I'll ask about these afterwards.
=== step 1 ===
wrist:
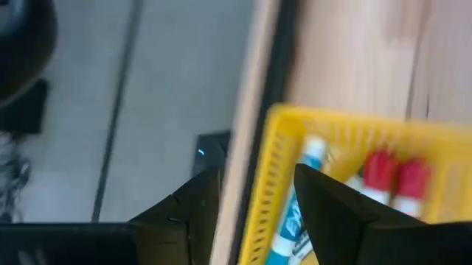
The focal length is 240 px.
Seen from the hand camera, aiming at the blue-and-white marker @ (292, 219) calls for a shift down.
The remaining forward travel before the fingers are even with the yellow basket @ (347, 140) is 2.5 inches.
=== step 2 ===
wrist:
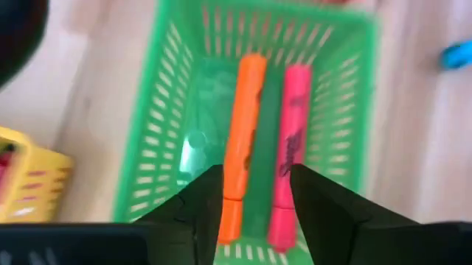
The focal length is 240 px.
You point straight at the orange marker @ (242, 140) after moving 0.3 inches to the left and 0.0 inches up.
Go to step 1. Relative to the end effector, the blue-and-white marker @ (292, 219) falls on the right.
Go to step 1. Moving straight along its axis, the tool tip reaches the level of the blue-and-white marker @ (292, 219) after 1.9 inches.
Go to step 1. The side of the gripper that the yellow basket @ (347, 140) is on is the right.
